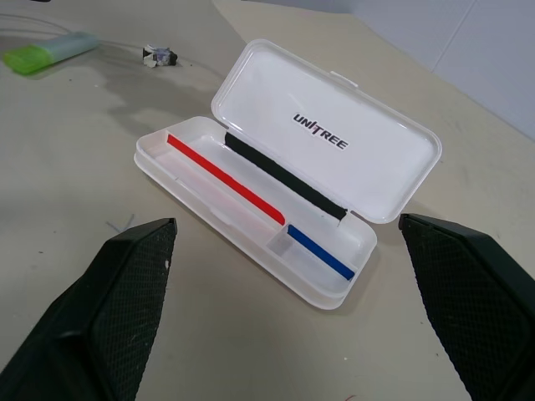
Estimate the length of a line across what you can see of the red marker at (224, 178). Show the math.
True span ~ 12.2 cm
Opposite edges: (168, 137), (284, 221)
Span in the image = sqrt((284 - 168)**2 + (221 - 137)**2) = 143 px
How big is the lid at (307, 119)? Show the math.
True span ~ 19.7 cm
Opposite edges: (231, 71), (416, 188)
Span in the image = sqrt((416 - 231)**2 + (188 - 71)**2) = 219 px
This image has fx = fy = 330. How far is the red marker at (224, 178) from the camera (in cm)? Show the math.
Depth = focal length * true span / span in the image = 330 * 12.2 / 143 = 28.2 cm
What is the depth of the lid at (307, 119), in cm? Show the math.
Depth = focal length * true span / span in the image = 330 * 19.7 / 219 = 29.7 cm
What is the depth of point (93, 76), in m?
0.350
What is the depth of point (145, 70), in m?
0.386
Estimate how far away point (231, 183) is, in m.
0.270
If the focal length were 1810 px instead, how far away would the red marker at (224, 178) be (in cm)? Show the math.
Depth = focal length * true span / span in the image = 1810 * 12.2 / 143 = 154.4 cm
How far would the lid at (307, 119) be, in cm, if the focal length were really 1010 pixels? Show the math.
Depth = focal length * true span / span in the image = 1010 * 19.7 / 219 = 90.9 cm
